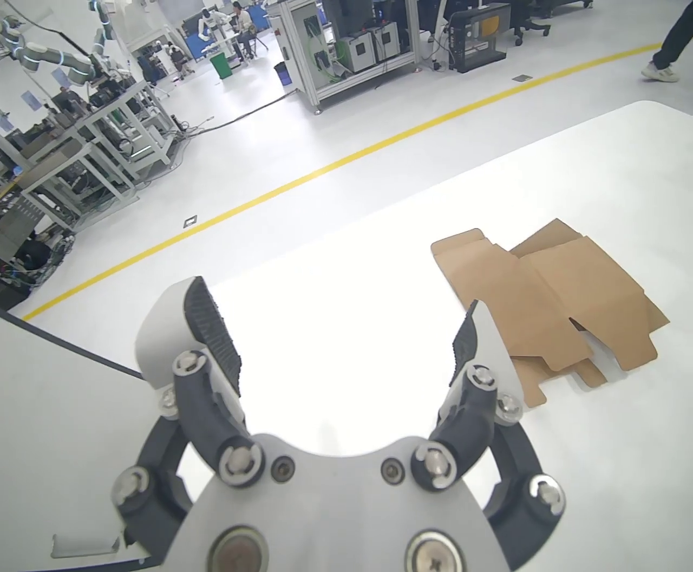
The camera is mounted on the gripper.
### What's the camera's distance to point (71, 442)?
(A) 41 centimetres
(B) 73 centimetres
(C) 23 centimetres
(A) 41 centimetres

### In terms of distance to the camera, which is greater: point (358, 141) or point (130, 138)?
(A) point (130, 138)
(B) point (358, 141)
(A) point (130, 138)

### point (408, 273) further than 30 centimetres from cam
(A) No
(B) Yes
(B) Yes

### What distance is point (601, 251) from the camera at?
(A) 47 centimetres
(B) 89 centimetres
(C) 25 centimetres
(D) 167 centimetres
(C) 25 centimetres

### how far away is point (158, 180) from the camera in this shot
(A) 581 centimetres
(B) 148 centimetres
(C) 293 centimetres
(C) 293 centimetres

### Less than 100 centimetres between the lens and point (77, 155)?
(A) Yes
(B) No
(B) No

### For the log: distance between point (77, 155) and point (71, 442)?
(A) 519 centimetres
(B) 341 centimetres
(B) 341 centimetres

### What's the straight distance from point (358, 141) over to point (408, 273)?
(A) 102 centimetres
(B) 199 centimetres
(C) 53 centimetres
(B) 199 centimetres

